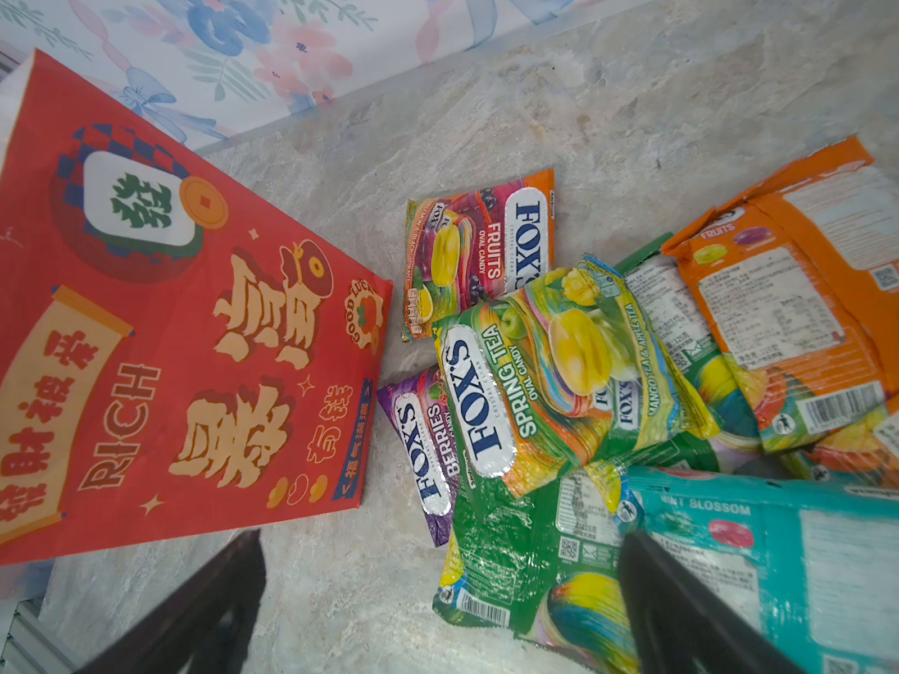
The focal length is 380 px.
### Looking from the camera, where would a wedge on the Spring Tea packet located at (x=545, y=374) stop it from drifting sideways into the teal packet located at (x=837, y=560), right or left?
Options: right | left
right

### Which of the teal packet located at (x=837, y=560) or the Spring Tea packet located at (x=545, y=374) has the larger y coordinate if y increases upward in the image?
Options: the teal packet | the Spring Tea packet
the Spring Tea packet

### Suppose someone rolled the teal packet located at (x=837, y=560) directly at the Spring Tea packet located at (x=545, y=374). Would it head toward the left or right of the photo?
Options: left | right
left

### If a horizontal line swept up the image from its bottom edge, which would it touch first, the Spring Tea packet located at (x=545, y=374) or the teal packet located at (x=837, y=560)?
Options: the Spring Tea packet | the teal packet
the teal packet

